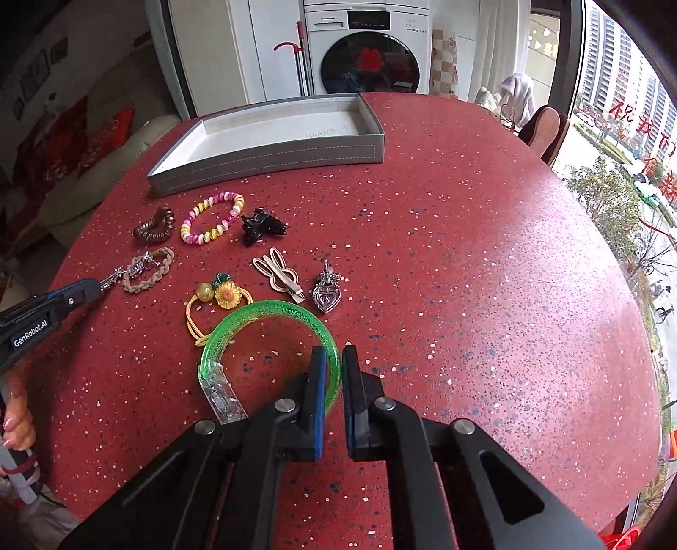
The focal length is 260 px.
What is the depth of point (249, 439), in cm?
5.8
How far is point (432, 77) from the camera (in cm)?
96.3
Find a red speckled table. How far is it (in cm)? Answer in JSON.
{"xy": [466, 253], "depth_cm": 18.5}
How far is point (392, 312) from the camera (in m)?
0.16
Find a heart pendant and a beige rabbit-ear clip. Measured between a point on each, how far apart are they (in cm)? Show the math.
Heart pendant: pixel (327, 291), depth ≈ 16.9 cm
Beige rabbit-ear clip: pixel (281, 274), depth ≈ 18.2 cm
Offset across the image ≈ 3.5 cm
Depth offset = 18.2 - 16.9 = 1.3 cm
Straight-line distance = √(offset across the image² + depth offset²) = √(3.5² + 1.3²) = 3.7 cm
